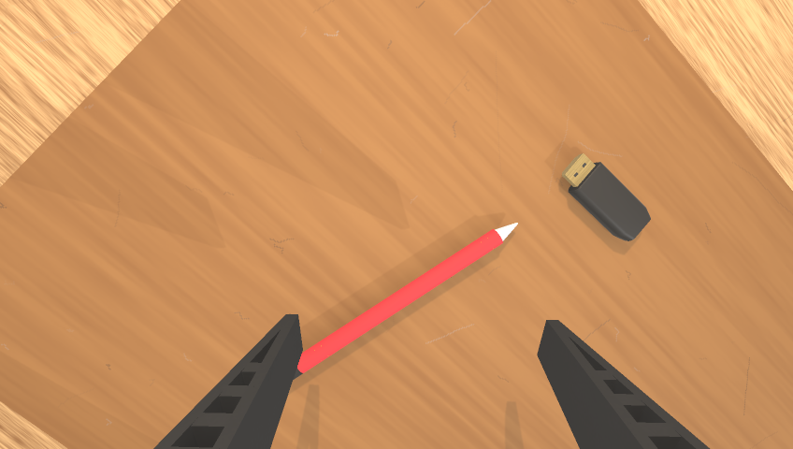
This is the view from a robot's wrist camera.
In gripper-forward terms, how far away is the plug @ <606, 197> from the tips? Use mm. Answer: 55 mm.
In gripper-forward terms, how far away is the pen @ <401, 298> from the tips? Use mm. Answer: 30 mm.
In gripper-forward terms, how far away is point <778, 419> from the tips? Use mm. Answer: 33 mm.
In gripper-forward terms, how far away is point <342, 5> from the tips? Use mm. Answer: 80 mm.
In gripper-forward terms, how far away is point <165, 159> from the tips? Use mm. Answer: 49 mm.
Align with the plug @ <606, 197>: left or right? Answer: Right.
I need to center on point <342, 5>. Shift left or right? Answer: Left.
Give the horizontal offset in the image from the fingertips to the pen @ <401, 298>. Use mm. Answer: 7 mm left.
